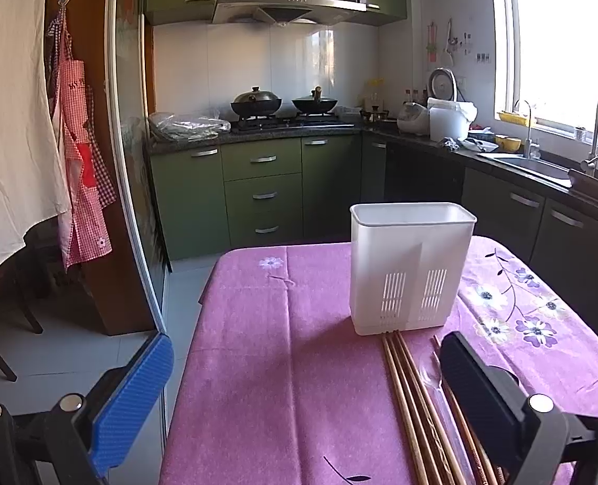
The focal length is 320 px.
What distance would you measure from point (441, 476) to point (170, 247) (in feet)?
6.198

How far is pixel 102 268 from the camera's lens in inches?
46.95

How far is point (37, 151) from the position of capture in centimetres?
82.7

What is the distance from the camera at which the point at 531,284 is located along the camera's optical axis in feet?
1.522

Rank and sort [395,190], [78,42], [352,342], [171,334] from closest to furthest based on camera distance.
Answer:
1. [352,342]
2. [78,42]
3. [171,334]
4. [395,190]

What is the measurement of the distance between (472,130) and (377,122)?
744mm

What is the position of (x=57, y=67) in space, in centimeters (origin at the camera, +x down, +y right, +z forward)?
(-64.2, -88.4, 79.8)

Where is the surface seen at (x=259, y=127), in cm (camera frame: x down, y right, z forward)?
(-70.6, -24.3, 187.6)

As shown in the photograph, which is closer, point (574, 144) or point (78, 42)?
point (78, 42)

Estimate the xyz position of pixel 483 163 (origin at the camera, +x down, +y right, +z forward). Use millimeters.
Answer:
(-300, 688, 1041)

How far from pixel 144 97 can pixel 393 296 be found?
1.894 meters

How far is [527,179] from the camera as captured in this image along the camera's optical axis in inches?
33.71

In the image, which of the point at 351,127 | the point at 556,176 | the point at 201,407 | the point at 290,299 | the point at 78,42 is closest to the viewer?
the point at 201,407

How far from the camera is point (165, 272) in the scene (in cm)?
184.0

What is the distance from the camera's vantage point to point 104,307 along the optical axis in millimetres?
1287

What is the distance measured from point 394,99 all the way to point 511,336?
2.210 meters

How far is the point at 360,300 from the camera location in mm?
369

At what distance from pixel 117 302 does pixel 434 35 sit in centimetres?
243.4

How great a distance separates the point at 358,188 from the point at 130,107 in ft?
4.728

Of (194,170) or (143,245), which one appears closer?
(143,245)

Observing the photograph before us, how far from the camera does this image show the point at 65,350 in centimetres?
124.1

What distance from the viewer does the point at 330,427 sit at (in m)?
0.277

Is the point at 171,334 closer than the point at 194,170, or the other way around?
the point at 171,334
